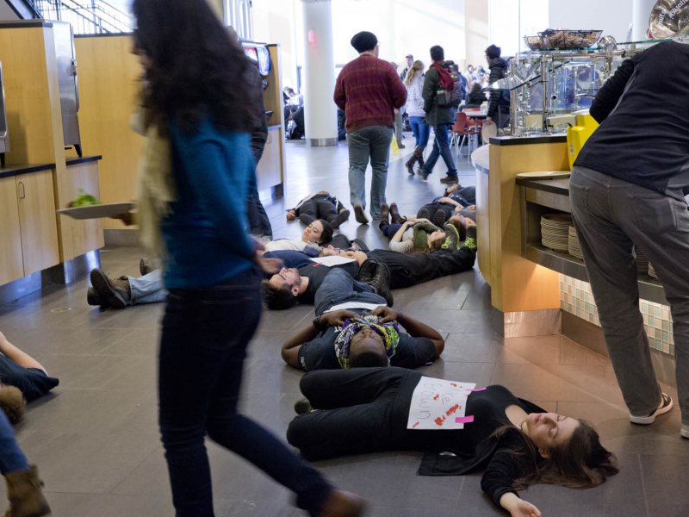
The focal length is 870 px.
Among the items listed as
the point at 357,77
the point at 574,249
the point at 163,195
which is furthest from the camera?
the point at 357,77

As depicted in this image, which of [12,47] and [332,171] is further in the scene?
[332,171]

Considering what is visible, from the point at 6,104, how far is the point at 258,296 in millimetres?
4988

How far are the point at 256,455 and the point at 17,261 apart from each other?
4249 mm

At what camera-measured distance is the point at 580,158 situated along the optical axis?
324cm

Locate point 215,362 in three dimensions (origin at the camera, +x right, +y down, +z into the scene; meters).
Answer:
(-0.31, 0.25, 2.08)

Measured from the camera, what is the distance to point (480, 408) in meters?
3.05

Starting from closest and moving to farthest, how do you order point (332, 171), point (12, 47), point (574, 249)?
point (574, 249)
point (12, 47)
point (332, 171)

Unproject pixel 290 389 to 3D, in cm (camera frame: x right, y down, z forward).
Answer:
(-25, 60, 399)

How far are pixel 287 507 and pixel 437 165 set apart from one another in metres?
11.4

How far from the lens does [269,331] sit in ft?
16.4

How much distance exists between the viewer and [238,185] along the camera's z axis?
2026mm

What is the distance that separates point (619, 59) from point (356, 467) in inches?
110

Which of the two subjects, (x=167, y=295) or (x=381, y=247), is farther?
(x=381, y=247)

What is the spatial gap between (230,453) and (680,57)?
2167 millimetres

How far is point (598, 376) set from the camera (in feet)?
13.1

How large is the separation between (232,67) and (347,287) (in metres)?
2.97

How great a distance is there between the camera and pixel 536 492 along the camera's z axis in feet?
9.38

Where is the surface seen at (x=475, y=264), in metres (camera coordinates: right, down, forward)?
(1.04, 0.05, 6.81)

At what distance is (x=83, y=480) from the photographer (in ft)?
10.2

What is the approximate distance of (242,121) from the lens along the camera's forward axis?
2.02 m

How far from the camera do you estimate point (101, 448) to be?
3.40 meters

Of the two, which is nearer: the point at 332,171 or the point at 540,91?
the point at 540,91
